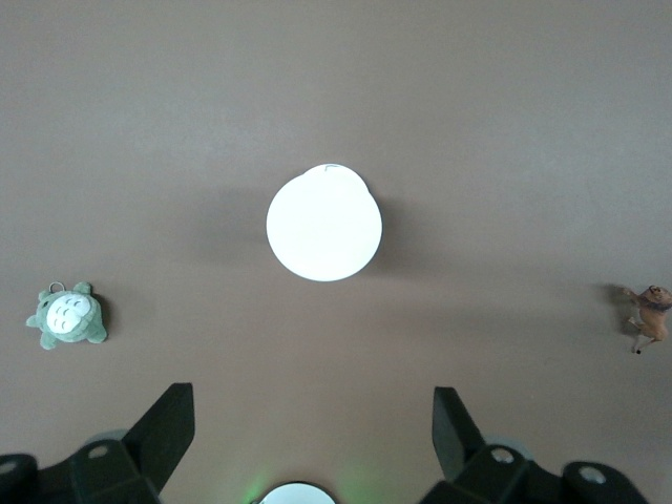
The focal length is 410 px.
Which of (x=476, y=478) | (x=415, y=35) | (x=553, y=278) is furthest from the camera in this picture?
(x=553, y=278)

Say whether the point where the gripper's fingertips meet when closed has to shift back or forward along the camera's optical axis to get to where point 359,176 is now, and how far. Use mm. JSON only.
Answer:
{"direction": "forward", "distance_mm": 452}

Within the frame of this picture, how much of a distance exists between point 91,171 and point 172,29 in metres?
0.245

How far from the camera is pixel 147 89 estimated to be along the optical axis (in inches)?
23.62

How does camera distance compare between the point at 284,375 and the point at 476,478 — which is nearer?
the point at 476,478

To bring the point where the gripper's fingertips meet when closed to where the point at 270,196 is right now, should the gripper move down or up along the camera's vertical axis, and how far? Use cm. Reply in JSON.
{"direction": "up", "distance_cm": 15.4}

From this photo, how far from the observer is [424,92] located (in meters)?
0.596

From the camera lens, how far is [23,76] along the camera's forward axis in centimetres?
59.8

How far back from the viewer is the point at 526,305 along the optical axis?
2.116 feet

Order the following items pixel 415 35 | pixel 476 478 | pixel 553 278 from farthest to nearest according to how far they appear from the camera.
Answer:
pixel 553 278, pixel 415 35, pixel 476 478

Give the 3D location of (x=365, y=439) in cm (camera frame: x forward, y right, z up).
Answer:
(68.5, 4.5, -30.9)

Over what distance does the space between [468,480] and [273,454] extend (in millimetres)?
677

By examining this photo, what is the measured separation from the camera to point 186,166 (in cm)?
61.7

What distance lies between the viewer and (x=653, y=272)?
63.4cm

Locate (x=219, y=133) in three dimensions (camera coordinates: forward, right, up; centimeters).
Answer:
(60.9, -17.9, 18.4)

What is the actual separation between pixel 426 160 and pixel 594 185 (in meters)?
0.260

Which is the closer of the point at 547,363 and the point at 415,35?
the point at 415,35

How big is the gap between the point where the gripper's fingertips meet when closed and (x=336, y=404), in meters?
0.544

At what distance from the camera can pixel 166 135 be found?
61.0cm

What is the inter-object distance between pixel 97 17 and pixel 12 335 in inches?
20.41

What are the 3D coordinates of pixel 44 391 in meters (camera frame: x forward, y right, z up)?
(0.680, -0.497, -0.227)

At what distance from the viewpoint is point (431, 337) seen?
2.151 ft

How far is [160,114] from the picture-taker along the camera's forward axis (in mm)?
606

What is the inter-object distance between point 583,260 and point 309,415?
50.6 centimetres

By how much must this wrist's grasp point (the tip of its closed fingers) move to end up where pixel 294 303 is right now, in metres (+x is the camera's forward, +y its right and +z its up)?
(0.486, -0.061, -0.013)

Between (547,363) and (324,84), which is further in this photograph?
(547,363)

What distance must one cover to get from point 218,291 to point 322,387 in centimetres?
23.2
